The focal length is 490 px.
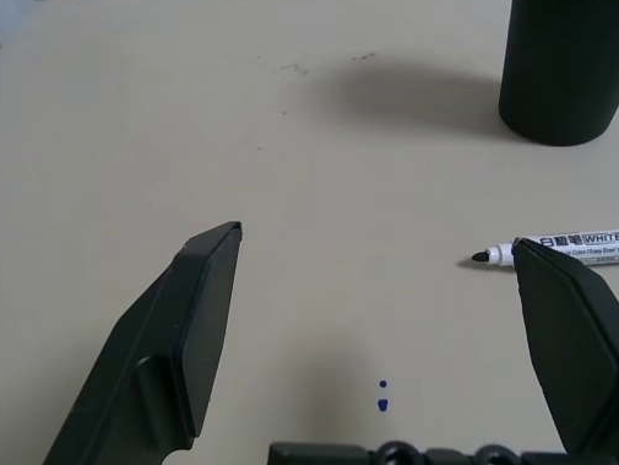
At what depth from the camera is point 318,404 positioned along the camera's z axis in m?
0.184

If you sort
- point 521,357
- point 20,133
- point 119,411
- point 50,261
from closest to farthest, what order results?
point 119,411 → point 521,357 → point 50,261 → point 20,133

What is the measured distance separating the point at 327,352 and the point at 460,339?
53 mm

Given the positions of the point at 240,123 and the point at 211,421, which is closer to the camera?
the point at 211,421

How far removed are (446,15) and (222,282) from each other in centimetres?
34.2

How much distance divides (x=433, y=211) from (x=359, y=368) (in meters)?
0.087

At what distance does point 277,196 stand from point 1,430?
0.507 feet

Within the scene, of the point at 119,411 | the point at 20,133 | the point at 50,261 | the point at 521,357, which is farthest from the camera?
the point at 20,133

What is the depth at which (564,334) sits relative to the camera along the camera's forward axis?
3.76 inches

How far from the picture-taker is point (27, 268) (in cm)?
25.5

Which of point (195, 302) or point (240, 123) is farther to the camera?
point (240, 123)

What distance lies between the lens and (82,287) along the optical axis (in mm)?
242

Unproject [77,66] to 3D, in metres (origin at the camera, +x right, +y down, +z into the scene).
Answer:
(-0.188, -0.135, 0.401)

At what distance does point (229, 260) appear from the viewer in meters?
0.116

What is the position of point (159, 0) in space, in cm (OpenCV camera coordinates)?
(-14.5, -22.6, 47.5)

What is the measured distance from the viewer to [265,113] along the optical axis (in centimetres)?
31.0

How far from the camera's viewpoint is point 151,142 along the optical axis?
311mm

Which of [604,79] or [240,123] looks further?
[240,123]

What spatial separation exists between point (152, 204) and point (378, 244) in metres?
0.129

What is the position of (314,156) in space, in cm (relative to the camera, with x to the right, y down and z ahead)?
(0.3, -4.3, 27.5)

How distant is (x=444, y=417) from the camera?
6.74 inches

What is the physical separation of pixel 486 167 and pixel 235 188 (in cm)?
13.4

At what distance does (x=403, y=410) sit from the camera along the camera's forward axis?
0.176 m
